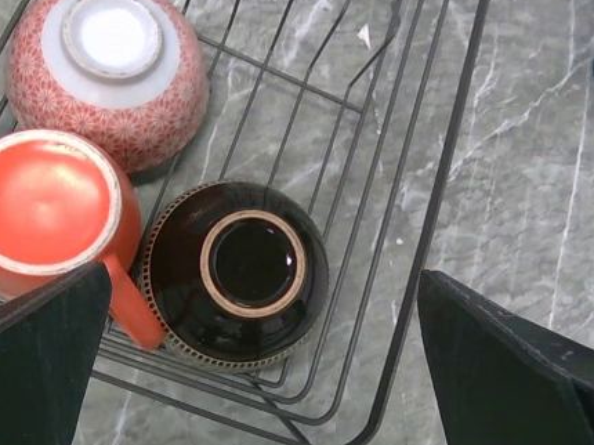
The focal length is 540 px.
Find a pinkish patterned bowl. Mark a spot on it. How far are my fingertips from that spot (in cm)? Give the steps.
Where the fingertips would meet: at (262, 279), depth ≈ 14.9 cm
Pinkish patterned bowl: at (107, 69), depth ≈ 26.7 cm
Ahead = object depth − fingertip depth = 26.7 − 14.9 = 11.8 cm
Right of the fingertips ≈ -8.2 cm
Down from the fingertips ≈ -9.0 cm
Straight-line distance = √(ahead² + right² + down²) = √(11.8² + (-8.2)² + (-9.0)²) = 17.0 cm
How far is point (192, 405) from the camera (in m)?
0.31
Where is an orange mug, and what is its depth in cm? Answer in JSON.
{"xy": [44, 203], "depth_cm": 20.4}
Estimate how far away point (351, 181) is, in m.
0.39
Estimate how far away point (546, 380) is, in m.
0.08
